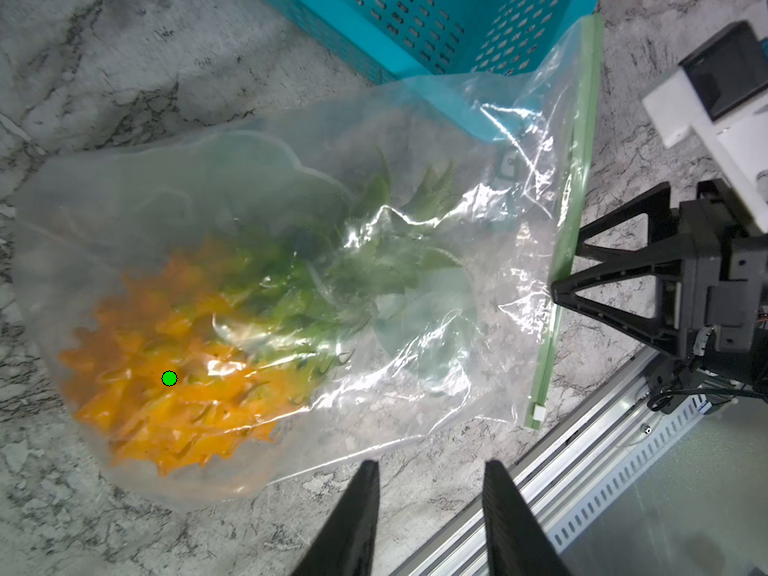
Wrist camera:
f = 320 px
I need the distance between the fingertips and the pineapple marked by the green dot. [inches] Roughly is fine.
6 inches.

